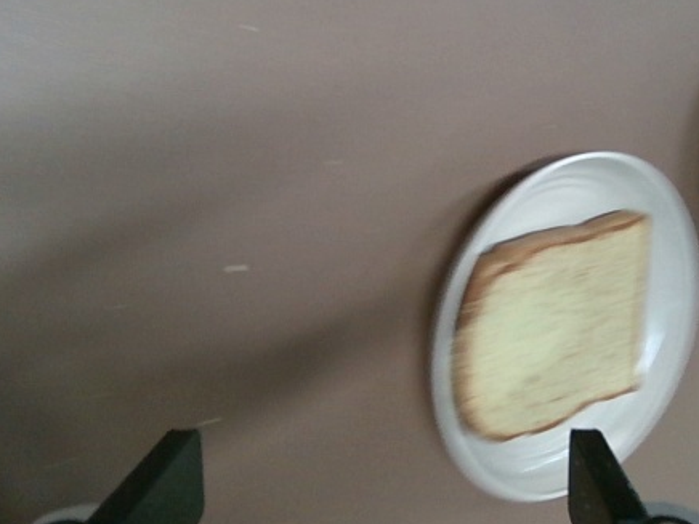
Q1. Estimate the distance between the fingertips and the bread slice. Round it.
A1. The bread slice sits 20cm from the gripper's fingertips.

